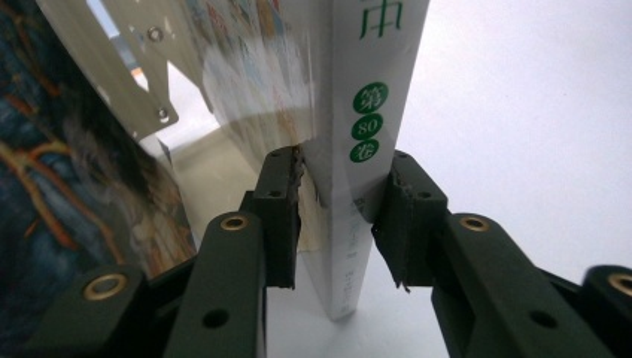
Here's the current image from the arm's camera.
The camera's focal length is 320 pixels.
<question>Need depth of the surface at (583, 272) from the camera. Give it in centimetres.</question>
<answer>It's roughly 19.3 cm from the lens.</answer>
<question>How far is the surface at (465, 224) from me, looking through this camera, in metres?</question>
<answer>Depth: 0.073 m.</answer>
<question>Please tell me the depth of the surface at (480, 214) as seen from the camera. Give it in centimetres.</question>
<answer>Approximately 22.0 cm.</answer>
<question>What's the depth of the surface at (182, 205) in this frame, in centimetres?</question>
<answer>I'd estimate 23.5 cm.</answer>
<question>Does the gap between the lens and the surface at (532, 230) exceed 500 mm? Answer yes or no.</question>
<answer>no</answer>
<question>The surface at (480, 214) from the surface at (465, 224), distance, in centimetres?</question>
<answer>Just about 16.7 cm.</answer>
